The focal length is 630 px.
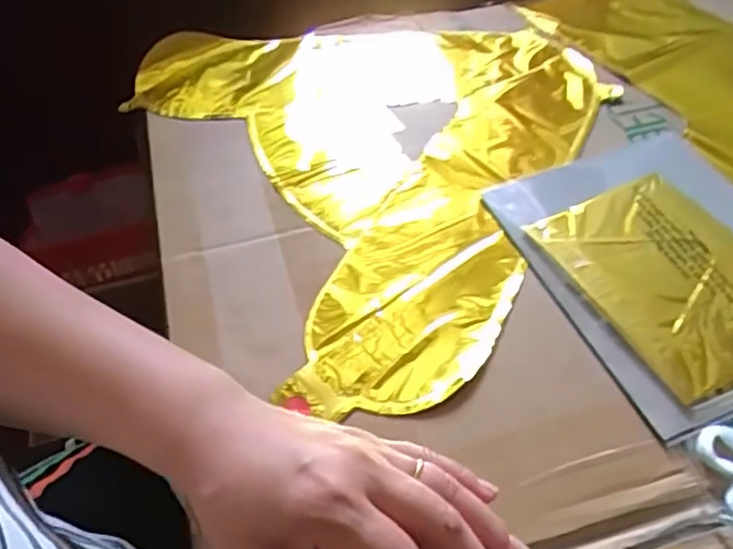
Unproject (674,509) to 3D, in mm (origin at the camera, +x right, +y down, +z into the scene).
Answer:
(151, 115, 315)

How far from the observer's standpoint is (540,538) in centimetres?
30.4

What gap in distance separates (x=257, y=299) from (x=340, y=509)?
0.182m

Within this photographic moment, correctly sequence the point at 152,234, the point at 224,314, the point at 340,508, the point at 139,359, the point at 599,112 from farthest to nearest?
the point at 152,234
the point at 599,112
the point at 224,314
the point at 139,359
the point at 340,508

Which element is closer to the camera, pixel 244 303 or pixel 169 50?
pixel 244 303

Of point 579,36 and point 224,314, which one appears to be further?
point 579,36

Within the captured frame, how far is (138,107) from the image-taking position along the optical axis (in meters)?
0.539

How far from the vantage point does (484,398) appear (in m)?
0.349

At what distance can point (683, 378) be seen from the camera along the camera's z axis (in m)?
0.353

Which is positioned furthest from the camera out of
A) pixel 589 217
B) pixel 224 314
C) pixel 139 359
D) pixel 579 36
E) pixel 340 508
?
pixel 579 36

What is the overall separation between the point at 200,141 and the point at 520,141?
255mm

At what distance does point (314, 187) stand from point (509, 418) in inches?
8.47

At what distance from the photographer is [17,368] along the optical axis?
28.8 centimetres

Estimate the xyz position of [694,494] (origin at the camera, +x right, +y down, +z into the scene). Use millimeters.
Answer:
(163, 110, 319)

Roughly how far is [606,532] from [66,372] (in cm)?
26.5

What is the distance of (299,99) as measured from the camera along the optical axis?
0.525 metres

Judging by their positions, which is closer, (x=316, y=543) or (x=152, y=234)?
(x=316, y=543)

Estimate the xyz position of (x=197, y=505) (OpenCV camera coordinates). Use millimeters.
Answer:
(-71, 97, 265)

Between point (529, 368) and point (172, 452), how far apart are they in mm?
199

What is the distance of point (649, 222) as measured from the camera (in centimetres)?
42.5

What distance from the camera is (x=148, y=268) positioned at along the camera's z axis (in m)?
0.975

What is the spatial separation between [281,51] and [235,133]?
14.8 cm

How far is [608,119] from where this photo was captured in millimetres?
529
